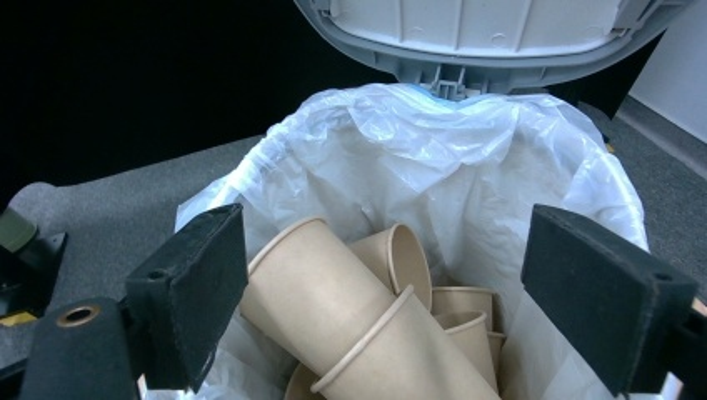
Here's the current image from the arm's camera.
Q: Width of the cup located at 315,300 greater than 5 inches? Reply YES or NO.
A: NO
